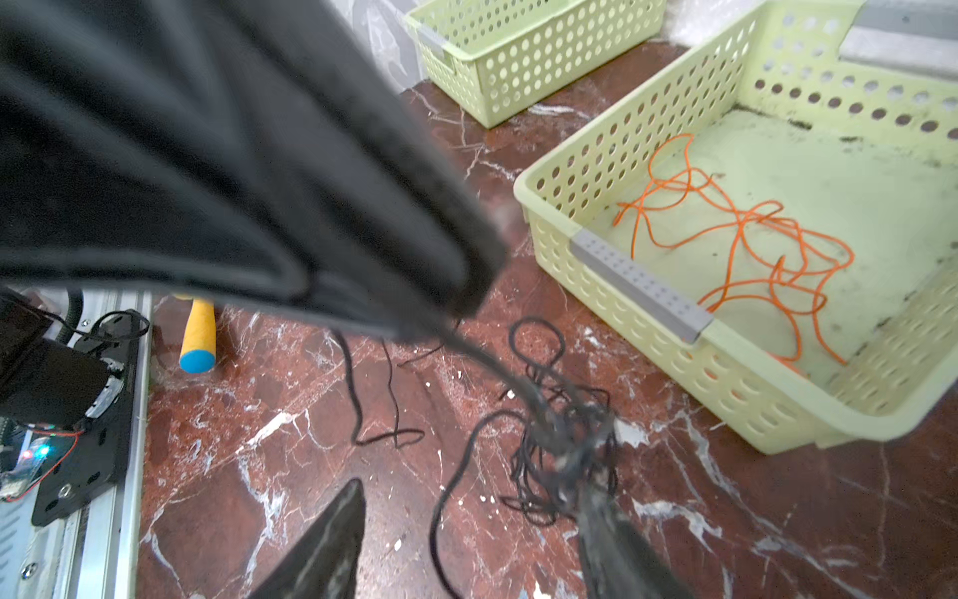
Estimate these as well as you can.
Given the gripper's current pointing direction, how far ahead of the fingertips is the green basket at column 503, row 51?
That'd be 0.373 m.

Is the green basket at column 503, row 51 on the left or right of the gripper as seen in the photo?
Right, as far as I can tell.

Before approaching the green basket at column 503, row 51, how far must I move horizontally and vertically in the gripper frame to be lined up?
It's 0.045 m right and 0.149 m up.

